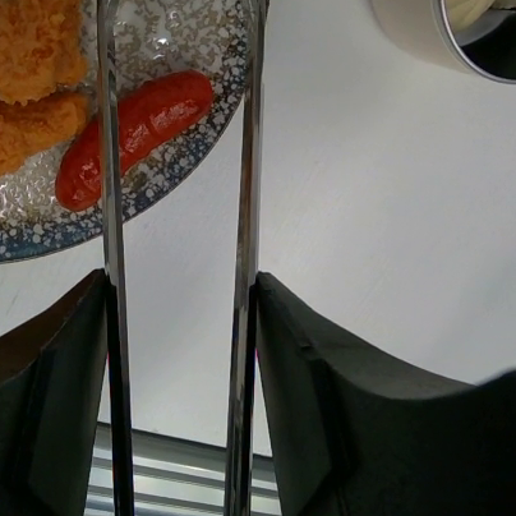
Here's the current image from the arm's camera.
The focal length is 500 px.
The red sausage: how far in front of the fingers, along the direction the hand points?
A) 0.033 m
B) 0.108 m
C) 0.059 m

B

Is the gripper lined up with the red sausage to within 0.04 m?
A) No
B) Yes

B

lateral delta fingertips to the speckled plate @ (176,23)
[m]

0.006 m to the left.

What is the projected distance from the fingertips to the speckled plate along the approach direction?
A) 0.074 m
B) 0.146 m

B

